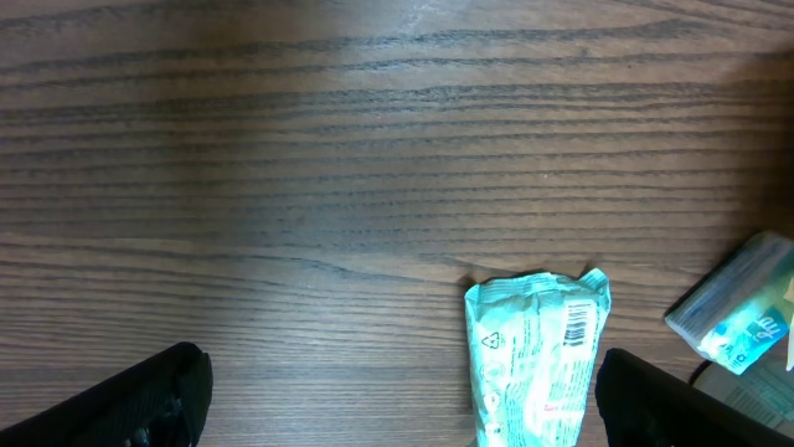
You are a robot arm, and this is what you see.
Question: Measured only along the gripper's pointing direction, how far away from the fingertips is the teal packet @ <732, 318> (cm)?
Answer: 10.3

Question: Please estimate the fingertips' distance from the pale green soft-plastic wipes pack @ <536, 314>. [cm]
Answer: 12.7

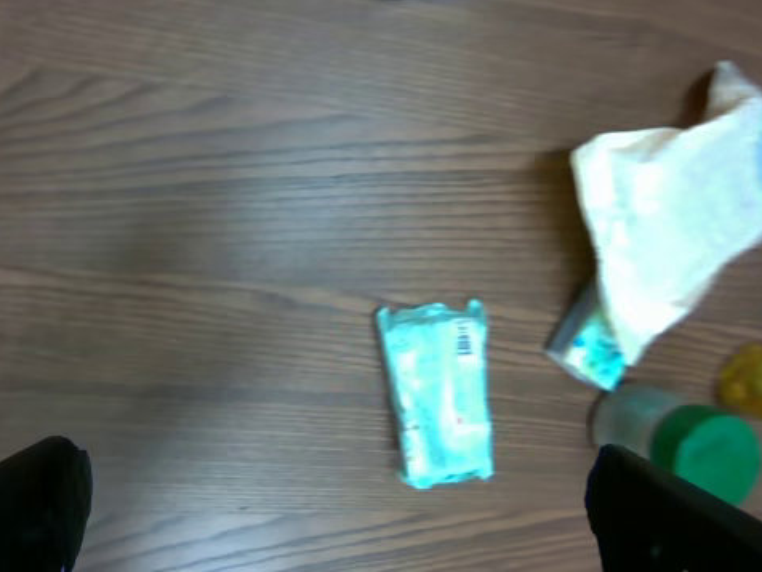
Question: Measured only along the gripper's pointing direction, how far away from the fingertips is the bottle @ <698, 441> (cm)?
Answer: 18.4

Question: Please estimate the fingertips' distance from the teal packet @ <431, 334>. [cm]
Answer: 26.9

